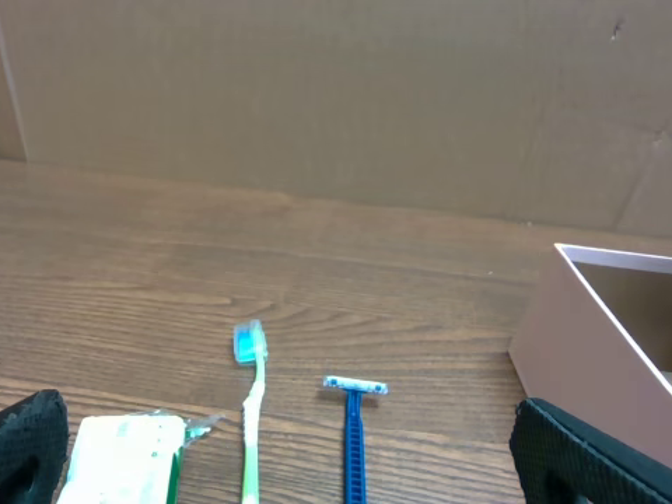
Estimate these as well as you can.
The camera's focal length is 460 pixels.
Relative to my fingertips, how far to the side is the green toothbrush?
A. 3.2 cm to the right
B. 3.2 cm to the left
B

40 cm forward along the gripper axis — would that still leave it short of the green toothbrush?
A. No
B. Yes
A

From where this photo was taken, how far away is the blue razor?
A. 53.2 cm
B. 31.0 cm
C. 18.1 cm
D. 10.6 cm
B

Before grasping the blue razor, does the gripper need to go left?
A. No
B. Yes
A

